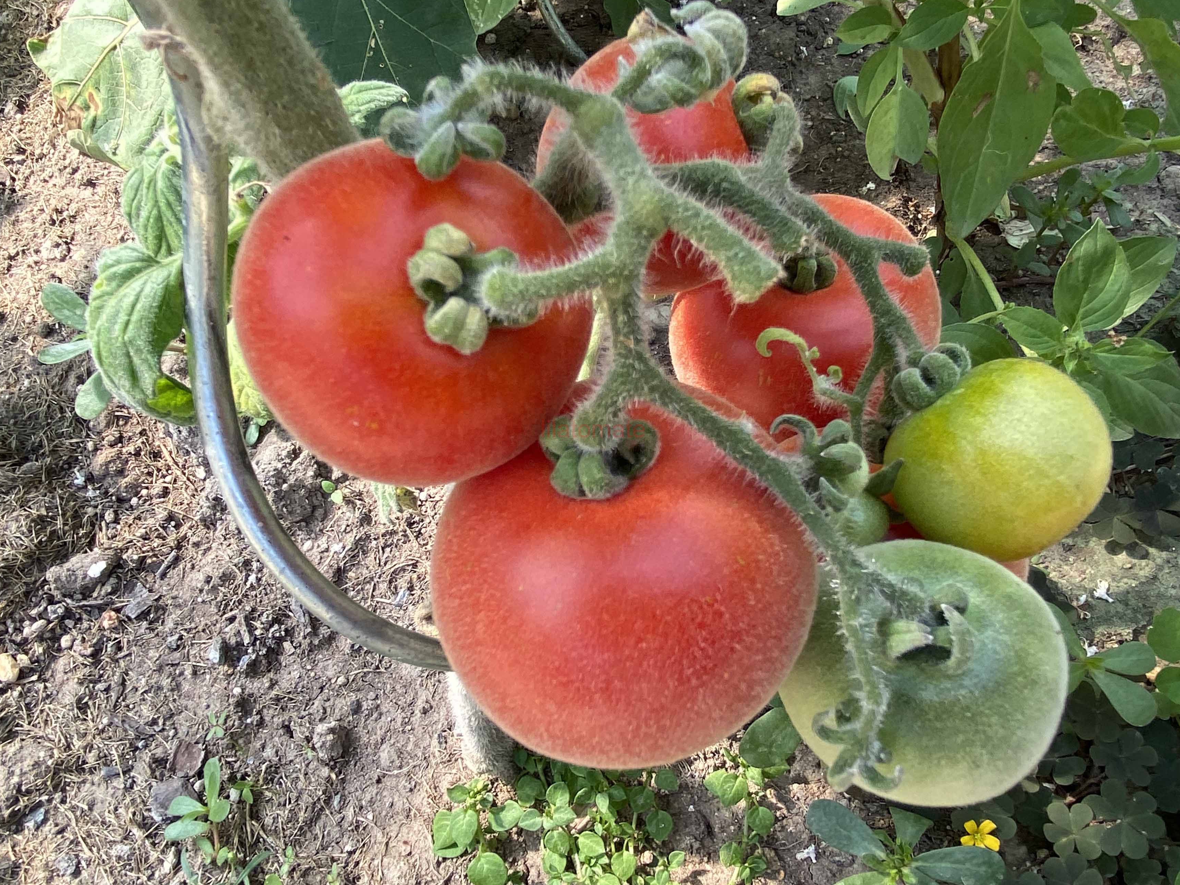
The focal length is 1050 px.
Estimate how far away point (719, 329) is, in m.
0.269
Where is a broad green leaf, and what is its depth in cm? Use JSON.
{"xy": [137, 329], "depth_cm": 27.7}
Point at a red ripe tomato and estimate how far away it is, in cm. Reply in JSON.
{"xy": [622, 602], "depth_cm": 19.3}
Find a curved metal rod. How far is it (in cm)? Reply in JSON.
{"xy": [222, 393], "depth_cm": 23.6}
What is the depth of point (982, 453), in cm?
23.0
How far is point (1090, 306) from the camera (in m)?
0.391
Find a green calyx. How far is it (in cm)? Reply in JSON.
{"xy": [455, 287], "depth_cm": 17.6}
